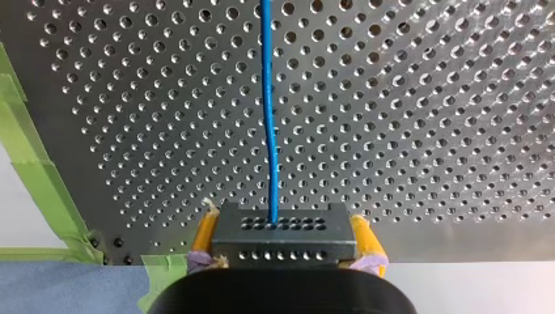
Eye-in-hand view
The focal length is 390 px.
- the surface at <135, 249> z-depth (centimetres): 45.0
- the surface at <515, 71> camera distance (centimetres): 29.5
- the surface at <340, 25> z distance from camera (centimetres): 28.2
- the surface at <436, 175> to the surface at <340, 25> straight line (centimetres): 16.6
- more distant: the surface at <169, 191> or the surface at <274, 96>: surface at <169, 191>
